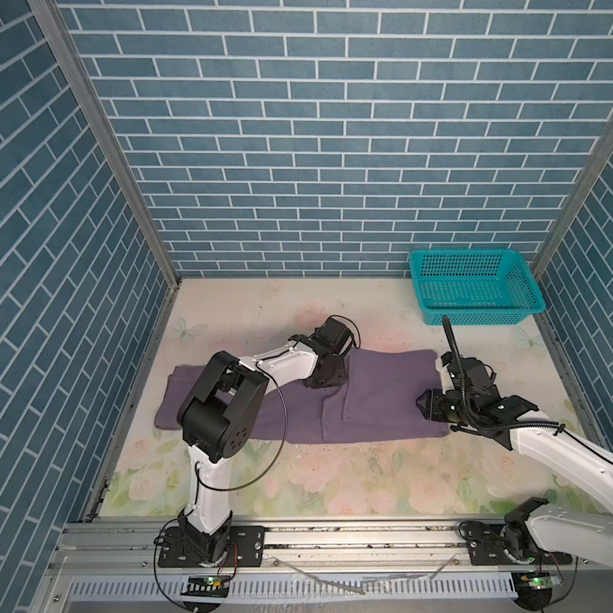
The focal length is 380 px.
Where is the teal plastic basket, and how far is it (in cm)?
(486, 286), 122.5 cm
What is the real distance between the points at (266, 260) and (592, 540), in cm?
102.7
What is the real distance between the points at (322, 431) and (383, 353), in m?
0.297
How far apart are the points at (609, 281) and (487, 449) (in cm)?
50.6
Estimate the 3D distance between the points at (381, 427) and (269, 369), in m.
0.417
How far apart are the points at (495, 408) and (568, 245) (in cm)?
70.6
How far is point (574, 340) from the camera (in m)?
1.068
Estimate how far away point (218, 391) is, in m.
0.578
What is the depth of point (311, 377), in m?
0.718
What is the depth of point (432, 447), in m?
0.888
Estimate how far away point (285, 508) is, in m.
0.804
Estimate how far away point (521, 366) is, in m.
1.041
